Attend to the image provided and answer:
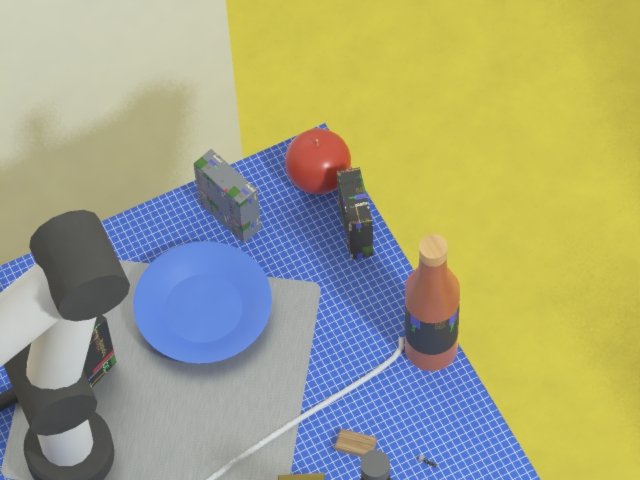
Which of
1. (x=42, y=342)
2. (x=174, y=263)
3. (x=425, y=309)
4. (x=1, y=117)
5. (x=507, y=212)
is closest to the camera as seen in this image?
(x=42, y=342)

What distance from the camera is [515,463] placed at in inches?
104.42

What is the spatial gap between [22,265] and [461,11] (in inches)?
44.44

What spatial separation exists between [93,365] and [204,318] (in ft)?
0.484

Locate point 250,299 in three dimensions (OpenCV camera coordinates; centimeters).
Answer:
(-8.0, 6.8, 275.4)

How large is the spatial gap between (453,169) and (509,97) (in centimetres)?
15.3

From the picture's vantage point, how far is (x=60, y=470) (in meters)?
2.625

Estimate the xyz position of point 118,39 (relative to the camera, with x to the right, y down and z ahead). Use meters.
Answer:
(-0.262, -0.261, 3.122)

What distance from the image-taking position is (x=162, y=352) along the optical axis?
271.0cm

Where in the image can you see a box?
[227,195]

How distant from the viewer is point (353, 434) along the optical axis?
266.2 cm

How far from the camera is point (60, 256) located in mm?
2315

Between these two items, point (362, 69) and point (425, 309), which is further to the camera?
point (362, 69)

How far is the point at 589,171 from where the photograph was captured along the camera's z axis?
3547 millimetres

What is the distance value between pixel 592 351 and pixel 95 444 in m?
0.989

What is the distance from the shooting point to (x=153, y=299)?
2756mm

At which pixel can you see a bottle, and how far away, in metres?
(432, 308), 2.588 metres

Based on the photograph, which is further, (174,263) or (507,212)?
(507,212)

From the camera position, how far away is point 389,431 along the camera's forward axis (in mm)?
2676
